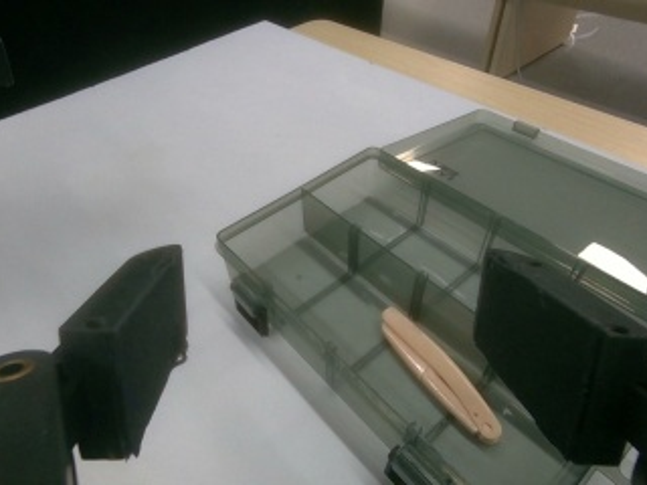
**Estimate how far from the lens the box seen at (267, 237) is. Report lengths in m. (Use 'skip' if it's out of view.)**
0.279

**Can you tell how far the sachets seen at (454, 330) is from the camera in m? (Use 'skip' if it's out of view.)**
skip

